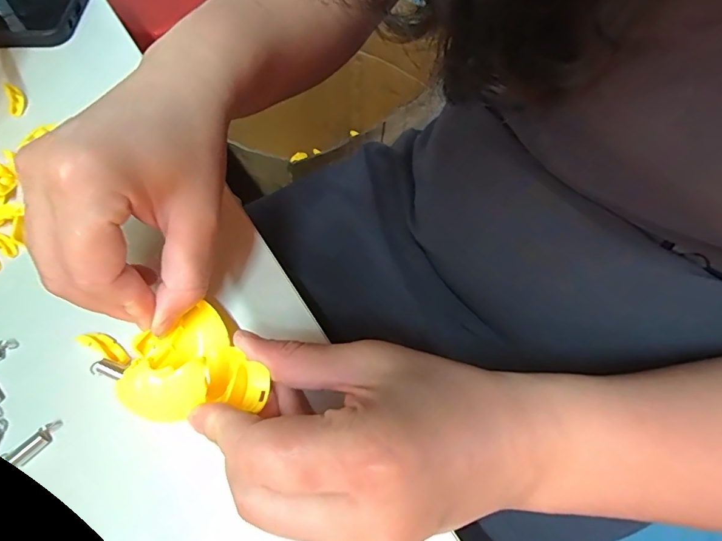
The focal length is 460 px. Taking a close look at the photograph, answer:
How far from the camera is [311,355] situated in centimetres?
18.6

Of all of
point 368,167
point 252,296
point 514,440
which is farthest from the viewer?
point 368,167

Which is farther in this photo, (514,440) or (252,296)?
(252,296)

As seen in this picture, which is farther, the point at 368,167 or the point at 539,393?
the point at 368,167

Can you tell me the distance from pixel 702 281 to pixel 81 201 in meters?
0.311

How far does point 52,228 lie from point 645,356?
312mm

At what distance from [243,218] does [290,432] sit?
14.5 centimetres

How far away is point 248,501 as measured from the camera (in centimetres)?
15.0

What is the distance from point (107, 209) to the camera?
0.526ft

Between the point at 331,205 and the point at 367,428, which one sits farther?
the point at 331,205

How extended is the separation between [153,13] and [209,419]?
99.7 centimetres

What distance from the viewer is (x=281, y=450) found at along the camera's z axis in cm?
13.9

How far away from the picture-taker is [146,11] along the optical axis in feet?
2.879

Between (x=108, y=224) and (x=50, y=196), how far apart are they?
0.87 inches

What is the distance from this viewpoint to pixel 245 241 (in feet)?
0.833

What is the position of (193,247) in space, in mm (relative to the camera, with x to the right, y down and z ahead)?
(-74, -10, 194)

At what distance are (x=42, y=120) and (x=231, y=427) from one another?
0.291 meters

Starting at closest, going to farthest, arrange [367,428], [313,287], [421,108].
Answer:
1. [367,428]
2. [313,287]
3. [421,108]

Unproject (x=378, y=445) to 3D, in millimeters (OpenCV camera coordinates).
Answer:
(5, 52, 137)

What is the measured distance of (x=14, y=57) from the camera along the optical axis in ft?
1.079

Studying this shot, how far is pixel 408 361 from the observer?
0.578 ft

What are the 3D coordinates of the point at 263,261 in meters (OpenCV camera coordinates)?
(-0.054, -0.005, 0.249)

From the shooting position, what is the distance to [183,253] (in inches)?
7.57
